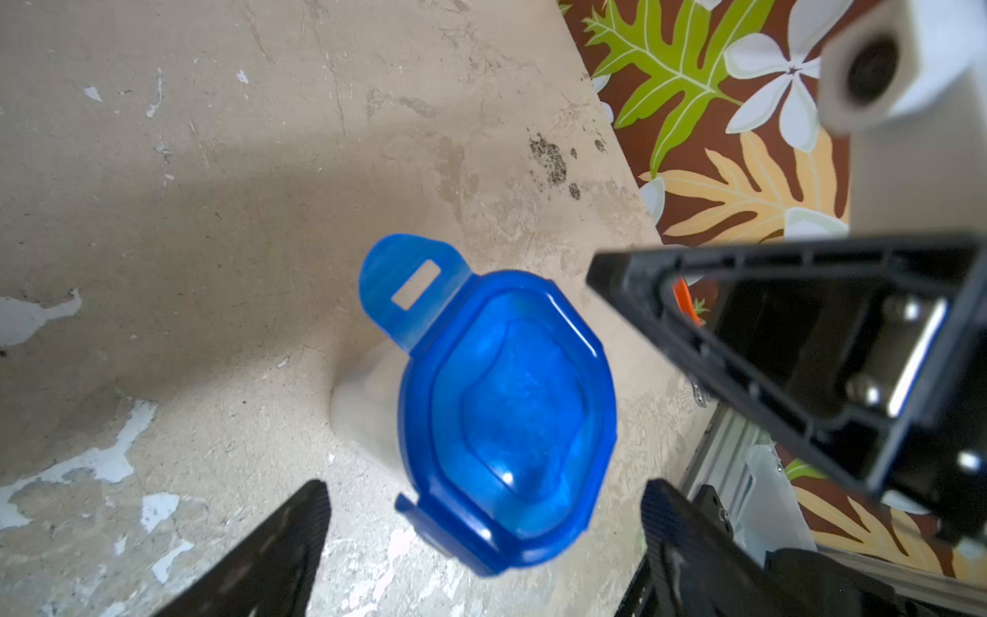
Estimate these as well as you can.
<question>Follow the gripper's pointing line: does it get within 0.034 meters of the blue lid near (x=509, y=405)?</question>
<answer>yes</answer>
<question>What distance separates the blue lid near (x=509, y=405) from the camera (m)? Just the number.</question>
<answer>0.11</answer>
